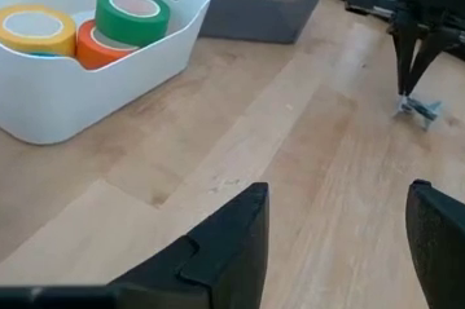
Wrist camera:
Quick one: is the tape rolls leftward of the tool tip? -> yes
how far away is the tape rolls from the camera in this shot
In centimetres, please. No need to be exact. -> Roughly 34 centimetres from the viewpoint.
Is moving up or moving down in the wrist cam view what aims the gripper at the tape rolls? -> Up, in its own frame.
